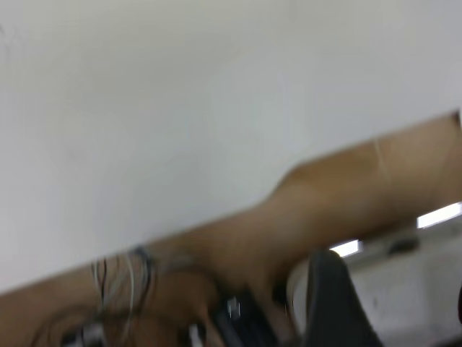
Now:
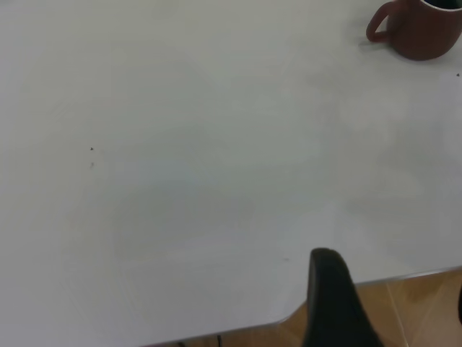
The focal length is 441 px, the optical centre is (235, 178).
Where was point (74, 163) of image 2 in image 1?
out of view
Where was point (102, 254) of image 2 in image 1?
[53, 165]
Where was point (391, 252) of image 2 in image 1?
[368, 114]
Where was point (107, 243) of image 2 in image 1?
[54, 153]
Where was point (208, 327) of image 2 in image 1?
[184, 223]
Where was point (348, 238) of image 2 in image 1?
[320, 106]
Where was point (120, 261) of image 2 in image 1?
[75, 169]
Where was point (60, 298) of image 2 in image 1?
[20, 218]
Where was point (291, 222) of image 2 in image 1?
[256, 97]
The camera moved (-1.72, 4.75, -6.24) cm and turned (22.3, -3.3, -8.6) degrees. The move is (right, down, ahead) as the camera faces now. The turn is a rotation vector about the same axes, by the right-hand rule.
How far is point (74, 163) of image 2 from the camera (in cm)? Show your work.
Same point in image 1: out of view, so can't triangulate
Depth by eye: about 52.7 cm
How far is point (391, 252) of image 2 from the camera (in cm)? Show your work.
Same point in image 1: (368, 114)
Lens distortion: small
Without the rotation = (368, 114) rotated by (-22.3, 3.3, 8.6) degrees = (396, 312)
Shift in y = 312 - 252 = 60 px
Pixels from centre = 312 - 178 = 134 px
Depth = (focal length * move down - pixels from centre * move ahead) / shift = (441 * 4.75 - 134 * (-6.24)) / 60 = (2094.75 - (-836.16)) / 60 = 2930.91 / 60 = 48.8 cm
